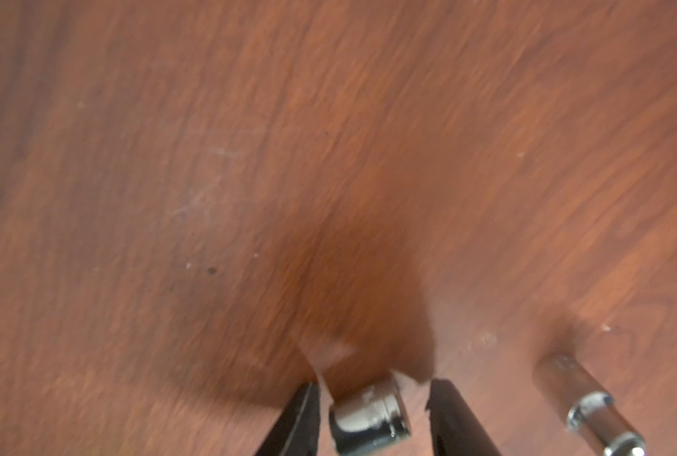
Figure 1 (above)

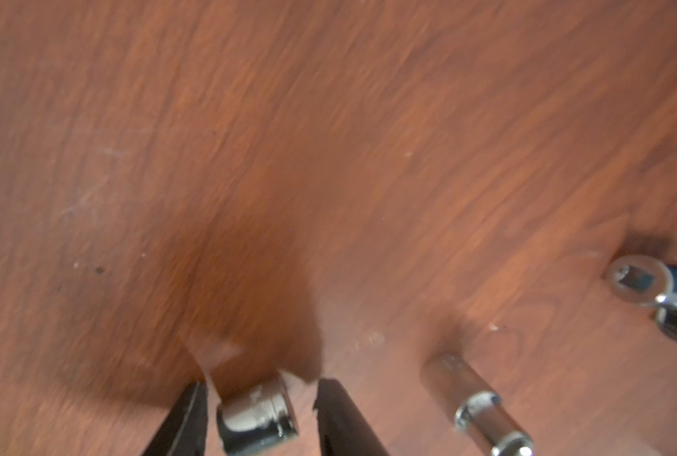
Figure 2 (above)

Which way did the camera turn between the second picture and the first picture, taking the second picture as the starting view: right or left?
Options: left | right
left
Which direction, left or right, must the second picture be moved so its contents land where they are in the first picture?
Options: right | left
right
